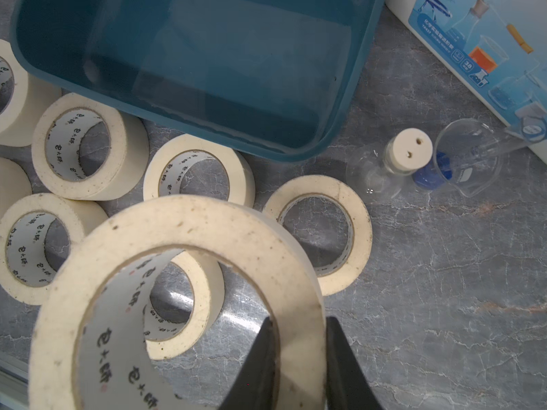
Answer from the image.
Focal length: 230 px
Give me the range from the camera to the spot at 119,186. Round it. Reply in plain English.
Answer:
Close to 29 centimetres.
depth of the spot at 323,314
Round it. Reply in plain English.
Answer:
About 8 centimetres.
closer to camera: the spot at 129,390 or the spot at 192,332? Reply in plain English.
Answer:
The spot at 129,390 is closer.
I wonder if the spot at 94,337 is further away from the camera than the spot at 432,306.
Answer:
No.
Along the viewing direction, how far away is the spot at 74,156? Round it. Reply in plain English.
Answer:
Close to 32 centimetres.
